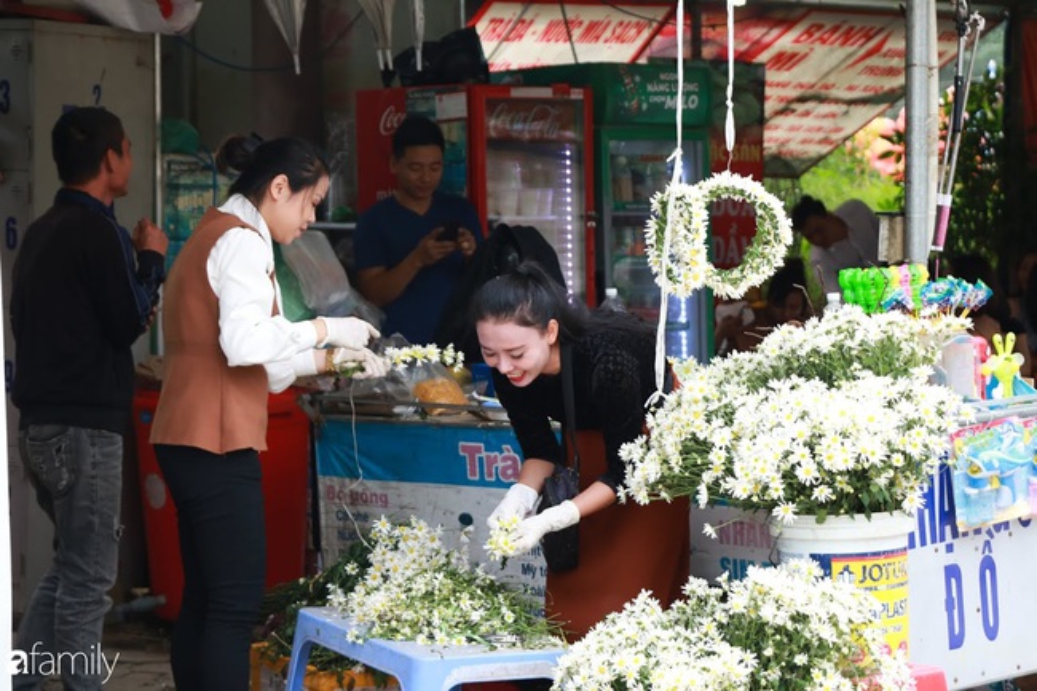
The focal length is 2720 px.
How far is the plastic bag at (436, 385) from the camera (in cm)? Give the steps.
Endpoints: (395, 371), (469, 403)
Physical span ≈ 27.7 cm
Apparent span = √((469 − 395)² + (403 − 371)²) = 81 px
Distance from the camera = focal length × physical span / apparent span = 2720 × 27.7 / 81 = 930.2 cm
